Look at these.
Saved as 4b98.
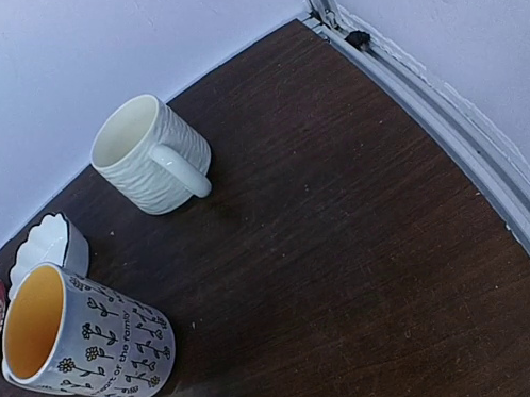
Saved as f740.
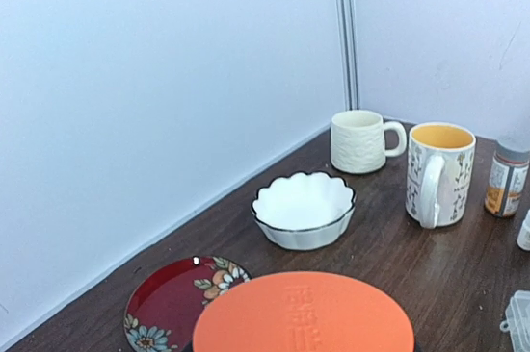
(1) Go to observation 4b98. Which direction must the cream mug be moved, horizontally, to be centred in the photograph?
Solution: right
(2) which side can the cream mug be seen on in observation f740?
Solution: right
